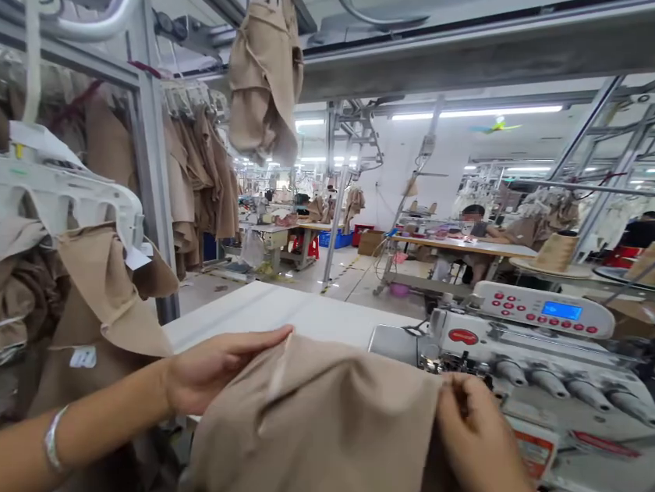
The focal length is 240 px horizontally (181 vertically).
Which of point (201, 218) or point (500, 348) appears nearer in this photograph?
point (500, 348)

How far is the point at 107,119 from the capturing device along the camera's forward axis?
0.551m

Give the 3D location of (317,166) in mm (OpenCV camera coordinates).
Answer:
(-271, -2585, 5931)

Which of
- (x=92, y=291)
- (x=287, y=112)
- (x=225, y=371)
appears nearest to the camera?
(x=225, y=371)

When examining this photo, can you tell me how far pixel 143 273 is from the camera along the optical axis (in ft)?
1.145

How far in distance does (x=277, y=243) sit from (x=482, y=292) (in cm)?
202.7

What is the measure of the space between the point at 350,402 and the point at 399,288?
278.4 centimetres

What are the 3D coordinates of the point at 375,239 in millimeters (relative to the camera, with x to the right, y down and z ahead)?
(778, -148, 4175)

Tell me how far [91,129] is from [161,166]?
0.183 m

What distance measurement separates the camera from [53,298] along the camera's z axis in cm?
31.1

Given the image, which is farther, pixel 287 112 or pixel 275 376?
pixel 287 112

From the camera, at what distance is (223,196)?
2.949 ft

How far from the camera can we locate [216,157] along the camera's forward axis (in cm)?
87.8

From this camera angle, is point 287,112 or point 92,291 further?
point 287,112

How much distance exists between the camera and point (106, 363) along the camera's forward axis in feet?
0.908

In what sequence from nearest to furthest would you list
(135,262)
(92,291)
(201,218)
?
(92,291) → (135,262) → (201,218)

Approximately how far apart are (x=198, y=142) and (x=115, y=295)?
0.835m

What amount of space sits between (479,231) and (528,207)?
473 mm

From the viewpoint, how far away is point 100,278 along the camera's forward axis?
0.265 meters

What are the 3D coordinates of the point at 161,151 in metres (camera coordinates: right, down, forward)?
(-0.440, -0.334, 0.596)

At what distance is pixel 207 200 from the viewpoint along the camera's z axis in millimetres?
950

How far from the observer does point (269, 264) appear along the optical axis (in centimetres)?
259.0

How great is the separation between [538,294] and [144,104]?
3.040ft
